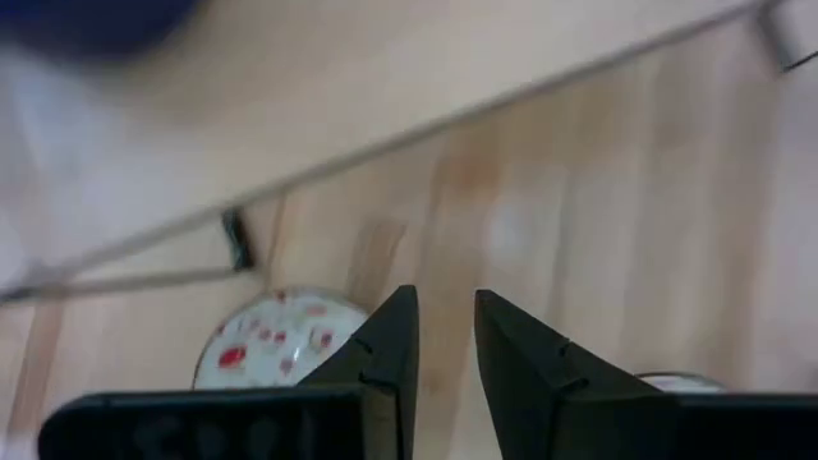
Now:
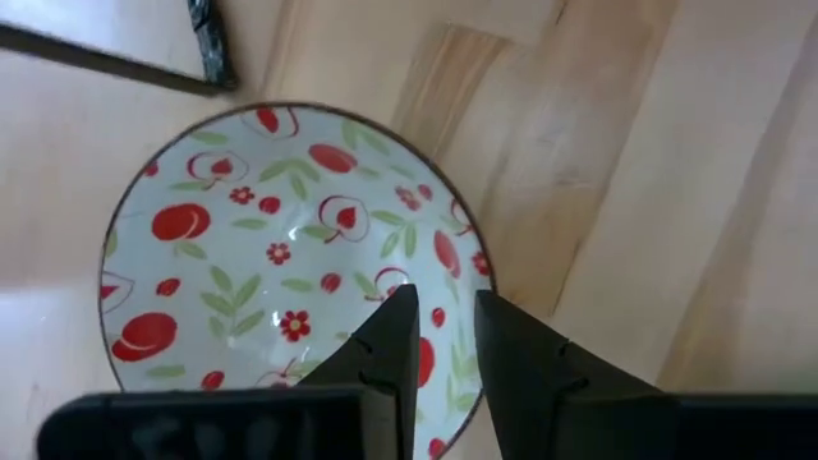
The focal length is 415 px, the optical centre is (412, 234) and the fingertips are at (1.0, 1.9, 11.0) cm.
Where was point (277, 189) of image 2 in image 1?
[284, 327]
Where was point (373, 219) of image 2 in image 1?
[340, 338]
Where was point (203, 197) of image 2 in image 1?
[244, 340]
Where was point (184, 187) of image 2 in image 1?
[237, 337]
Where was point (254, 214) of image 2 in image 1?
[272, 344]
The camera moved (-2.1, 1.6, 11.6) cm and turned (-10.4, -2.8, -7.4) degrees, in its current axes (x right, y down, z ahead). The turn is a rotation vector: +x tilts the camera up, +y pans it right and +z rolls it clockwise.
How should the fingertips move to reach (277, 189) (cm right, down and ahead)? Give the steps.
In image 1: (284, 327)
Lens distortion: small
Corrected for the turn = (284, 327) rotated by (10.4, 2.8, 7.4) degrees = (302, 234)
Disparity in y = 234 − 189 = 45 px
Pixels from centre = 234 − 234 = 0 px
Depth = (focal length × move down − pixels from centre × move ahead) / disparity = (415 × 1.6 − 0 × 11.6) / 45 = (664 − 0) / 45 = 664 / 45 = 14.8 cm
Right of the camera = (x − centre x) × depth / focal length = (277 − 412) × 14.8 / 415 = -4.8 cm
Down from the camera = (y − centre y) × depth / focal length = (189 − 234) × 14.8 / 415 = -1.6 cm
From the fingertips = (right, down, depth) − fingertips = (-4.8, -1.6, 14.8) − (1.0, 1.9, 11.0) = (-5.8, -3.5, 3.8) cm
Is that point where the fingertips would close? no
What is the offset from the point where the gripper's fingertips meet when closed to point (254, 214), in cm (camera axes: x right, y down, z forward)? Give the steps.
In image 1: (272, 344)
Lens distortion: small
Corrected for the turn = (272, 344) rotated by (10.4, 2.8, 7.4) degrees = (290, 249)
Disparity in x = 290 − 254 = 36 px
Pixels from centre = 290 − 412 = -122 px
Depth = (focal length × move right − pixels from centre × move ahead) / disparity = (415 × (-2.1) − (-122) × 11.6) / 36 = (-871.5 − (-1415.2)) / 36 = 543.7 / 36 = 15.1 cm
Right of the camera = (x − centre x) × depth / focal length = (254 − 412) × 15.1 / 415 = -5.7 cm
Down from the camera = (y − centre y) × depth / focal length = (214 − 234) × 15.1 / 415 = -0.7 cm
From the fingertips = (right, down, depth) − fingertips = (-5.7, -0.7, 15.1) − (1.0, 1.9, 11.0) = (-6.7, -2.6, 4.1) cm
Is that point where the fingertips would close? no
